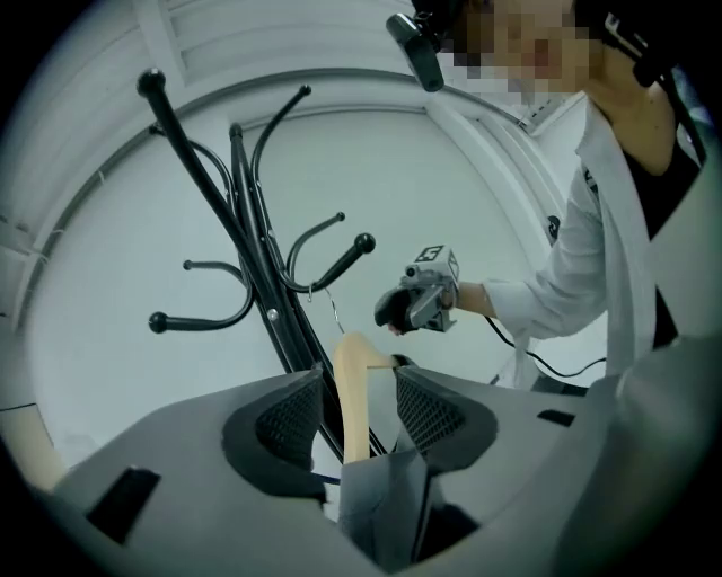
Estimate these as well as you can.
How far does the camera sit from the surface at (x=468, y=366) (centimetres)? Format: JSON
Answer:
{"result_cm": 75.7}
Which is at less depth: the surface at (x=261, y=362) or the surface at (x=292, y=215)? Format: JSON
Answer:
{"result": "surface at (x=261, y=362)"}
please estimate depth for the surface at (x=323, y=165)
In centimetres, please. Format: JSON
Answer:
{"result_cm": 74.4}
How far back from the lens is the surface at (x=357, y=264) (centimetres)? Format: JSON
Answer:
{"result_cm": 70.5}
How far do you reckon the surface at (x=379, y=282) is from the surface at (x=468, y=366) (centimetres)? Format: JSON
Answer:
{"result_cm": 65.2}
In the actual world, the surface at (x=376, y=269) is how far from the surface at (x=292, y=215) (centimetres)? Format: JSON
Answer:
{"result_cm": 43.3}
